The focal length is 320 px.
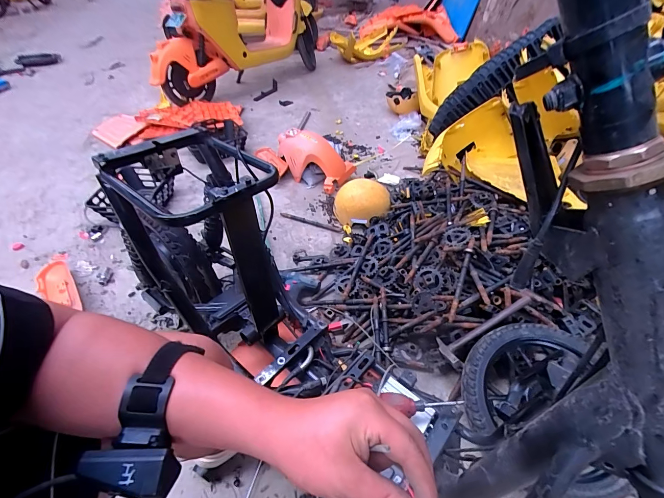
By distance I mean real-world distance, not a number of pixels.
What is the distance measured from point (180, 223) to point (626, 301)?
45.8cm

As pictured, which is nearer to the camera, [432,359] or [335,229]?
[432,359]

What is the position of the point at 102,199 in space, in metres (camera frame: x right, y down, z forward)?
(-0.929, -0.200, 1.312)

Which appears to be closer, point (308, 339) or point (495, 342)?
point (308, 339)

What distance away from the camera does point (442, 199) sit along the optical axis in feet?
4.081

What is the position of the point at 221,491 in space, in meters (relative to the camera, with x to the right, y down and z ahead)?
(-0.245, 0.538, 0.719)

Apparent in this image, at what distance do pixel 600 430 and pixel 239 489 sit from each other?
74.7 cm

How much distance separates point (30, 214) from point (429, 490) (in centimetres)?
179.5

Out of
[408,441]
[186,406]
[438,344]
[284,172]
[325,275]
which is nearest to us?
[408,441]

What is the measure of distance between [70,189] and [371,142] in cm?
160.4

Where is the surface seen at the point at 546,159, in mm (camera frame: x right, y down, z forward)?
(135, -56, 204)

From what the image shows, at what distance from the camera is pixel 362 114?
93.32 inches

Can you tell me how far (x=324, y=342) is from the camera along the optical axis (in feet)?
2.186

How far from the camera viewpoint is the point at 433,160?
1.097 metres

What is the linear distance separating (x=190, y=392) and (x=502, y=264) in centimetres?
94.3

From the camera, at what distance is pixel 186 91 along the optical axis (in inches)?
80.90

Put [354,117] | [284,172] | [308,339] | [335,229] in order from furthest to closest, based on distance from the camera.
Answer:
[354,117]
[284,172]
[335,229]
[308,339]

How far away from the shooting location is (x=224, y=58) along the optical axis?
2.063 metres

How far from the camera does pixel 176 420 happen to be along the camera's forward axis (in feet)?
0.850

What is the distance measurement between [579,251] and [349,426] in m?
0.190

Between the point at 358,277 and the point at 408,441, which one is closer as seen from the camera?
the point at 408,441

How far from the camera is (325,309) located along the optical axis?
1023 millimetres

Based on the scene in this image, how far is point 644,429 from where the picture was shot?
0.714 ft
